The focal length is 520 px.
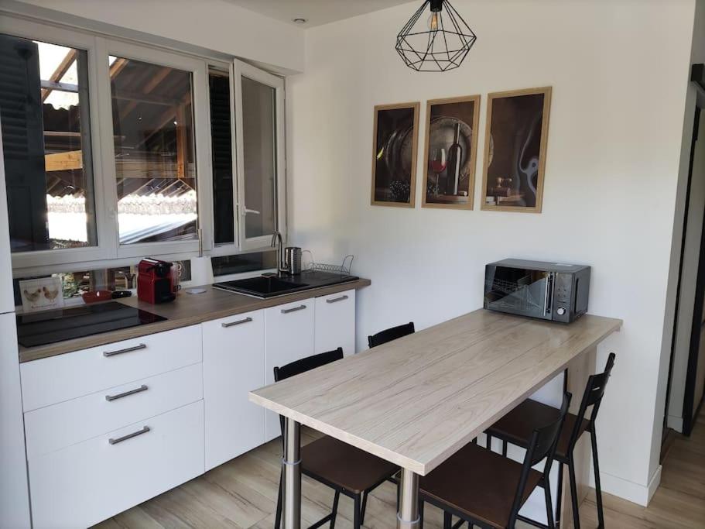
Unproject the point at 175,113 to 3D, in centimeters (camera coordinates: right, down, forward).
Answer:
(-104, -88, 306)

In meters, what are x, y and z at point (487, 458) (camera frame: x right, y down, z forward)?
(0.48, 0.69, 1.86)

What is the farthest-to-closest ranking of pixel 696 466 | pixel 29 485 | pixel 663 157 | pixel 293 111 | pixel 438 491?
pixel 293 111 > pixel 696 466 > pixel 663 157 > pixel 29 485 > pixel 438 491

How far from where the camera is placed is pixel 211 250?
10.8 feet

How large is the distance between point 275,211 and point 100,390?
1833 millimetres

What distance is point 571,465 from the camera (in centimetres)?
200

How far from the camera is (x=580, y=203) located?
257 cm

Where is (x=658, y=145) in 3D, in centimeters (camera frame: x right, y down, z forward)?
(138, -53, 235)

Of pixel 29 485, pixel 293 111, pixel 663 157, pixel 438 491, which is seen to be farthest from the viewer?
pixel 293 111

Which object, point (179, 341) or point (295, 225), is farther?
point (295, 225)

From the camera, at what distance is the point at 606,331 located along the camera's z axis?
2334 millimetres

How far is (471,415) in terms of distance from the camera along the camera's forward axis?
149cm

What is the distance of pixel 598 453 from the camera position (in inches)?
105

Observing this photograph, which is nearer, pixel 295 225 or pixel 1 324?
pixel 1 324

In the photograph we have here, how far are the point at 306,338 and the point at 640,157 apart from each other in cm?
199

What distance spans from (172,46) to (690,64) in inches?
101

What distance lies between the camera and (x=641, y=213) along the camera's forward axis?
95.0 inches

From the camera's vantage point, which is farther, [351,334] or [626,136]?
[351,334]

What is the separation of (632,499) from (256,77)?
315 cm

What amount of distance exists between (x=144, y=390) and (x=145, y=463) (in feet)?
1.14

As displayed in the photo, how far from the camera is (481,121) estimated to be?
2.85 metres

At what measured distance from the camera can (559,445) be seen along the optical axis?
200 cm

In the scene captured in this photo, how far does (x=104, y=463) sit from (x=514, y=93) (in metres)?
2.61
